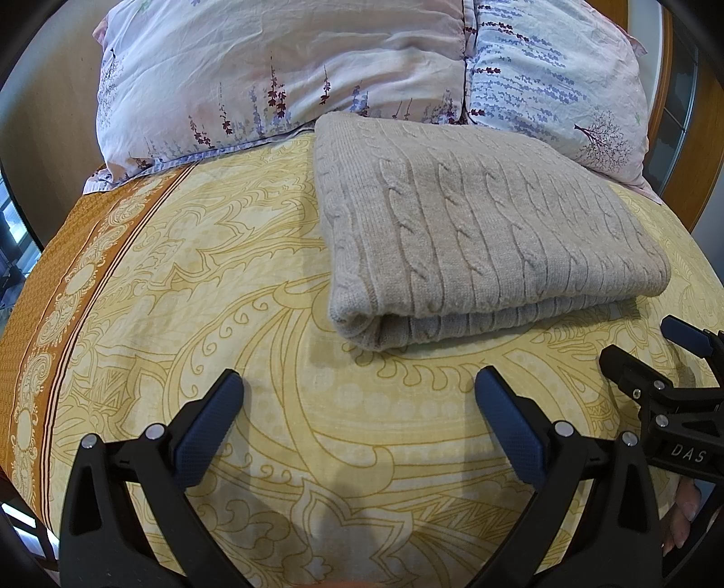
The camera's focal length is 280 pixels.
- what depth is the surface at (x=364, y=59) at
- approx. 227 mm
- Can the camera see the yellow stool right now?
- no
- Point to a bed.
- (x=226, y=271)
- Depth of the pillows at (x=281, y=68) from the viewer?
- approx. 217 mm
- Order the surface at (x=364, y=410) and the surface at (x=393, y=62) by distance to the camera: which is closest?
- the surface at (x=364, y=410)
